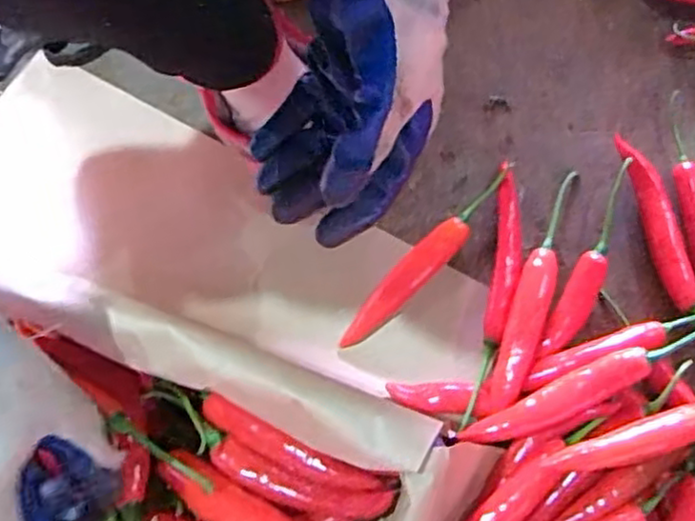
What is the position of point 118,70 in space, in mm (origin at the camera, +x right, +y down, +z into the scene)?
(-180, -159, 575)

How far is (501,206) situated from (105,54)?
0.349 meters

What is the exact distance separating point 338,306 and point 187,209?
13.9 centimetres

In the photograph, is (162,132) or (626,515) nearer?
(626,515)

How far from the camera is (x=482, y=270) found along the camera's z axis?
49.2 centimetres

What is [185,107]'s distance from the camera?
1.823 feet

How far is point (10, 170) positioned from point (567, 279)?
1.419 feet

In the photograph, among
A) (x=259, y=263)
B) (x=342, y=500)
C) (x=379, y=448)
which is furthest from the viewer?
(x=259, y=263)

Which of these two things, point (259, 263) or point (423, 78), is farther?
point (259, 263)

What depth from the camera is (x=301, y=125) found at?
1.249ft

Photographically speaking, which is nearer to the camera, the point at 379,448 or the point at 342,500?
the point at 379,448

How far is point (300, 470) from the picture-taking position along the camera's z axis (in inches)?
16.70

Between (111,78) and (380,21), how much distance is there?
1.113ft

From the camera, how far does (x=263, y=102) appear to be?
1.592 ft

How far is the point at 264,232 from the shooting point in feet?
1.758

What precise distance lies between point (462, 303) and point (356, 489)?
14.9 cm

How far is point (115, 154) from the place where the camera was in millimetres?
567

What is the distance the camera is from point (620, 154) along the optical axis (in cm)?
46.3

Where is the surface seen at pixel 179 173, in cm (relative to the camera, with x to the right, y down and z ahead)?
(-12.4, -7.1, 54.9)

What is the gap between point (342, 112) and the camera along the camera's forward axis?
0.373 m

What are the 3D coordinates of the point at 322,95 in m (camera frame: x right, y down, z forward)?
(-0.013, -0.094, 0.376)

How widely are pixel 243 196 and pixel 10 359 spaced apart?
22.4 cm

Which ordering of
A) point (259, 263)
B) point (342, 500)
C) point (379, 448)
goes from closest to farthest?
1. point (379, 448)
2. point (342, 500)
3. point (259, 263)
